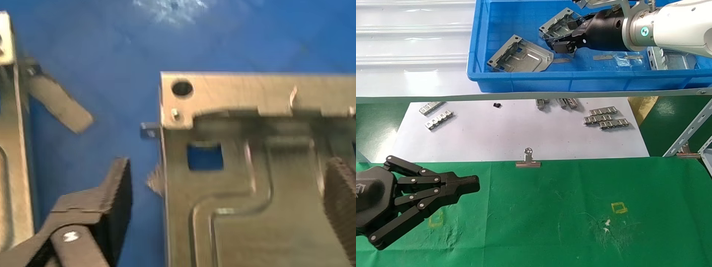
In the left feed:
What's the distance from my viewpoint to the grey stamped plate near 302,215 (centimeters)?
~18.0 centimeters
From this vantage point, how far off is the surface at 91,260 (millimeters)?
~100 millimeters
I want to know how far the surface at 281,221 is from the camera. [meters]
~0.178 meters
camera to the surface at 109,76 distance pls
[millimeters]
~223 millimeters
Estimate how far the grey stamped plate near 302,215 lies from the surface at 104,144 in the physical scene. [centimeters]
~9.3 centimeters
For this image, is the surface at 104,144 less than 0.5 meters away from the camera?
yes
